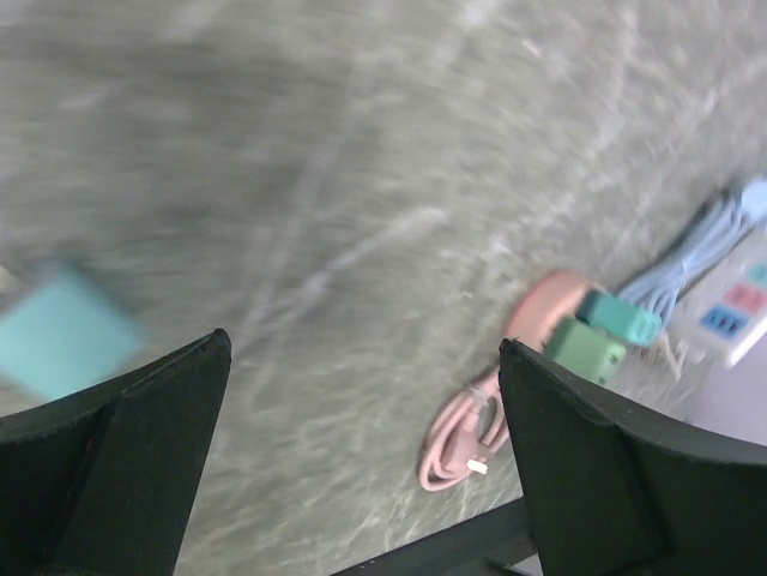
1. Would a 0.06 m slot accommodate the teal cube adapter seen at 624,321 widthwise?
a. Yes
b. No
a.
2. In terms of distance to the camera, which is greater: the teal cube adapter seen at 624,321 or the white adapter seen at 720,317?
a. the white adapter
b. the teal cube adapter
a.
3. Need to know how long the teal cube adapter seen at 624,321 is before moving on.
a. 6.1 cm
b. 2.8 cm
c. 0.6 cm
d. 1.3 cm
a.
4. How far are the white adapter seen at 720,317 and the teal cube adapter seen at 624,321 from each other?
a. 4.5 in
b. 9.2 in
b.
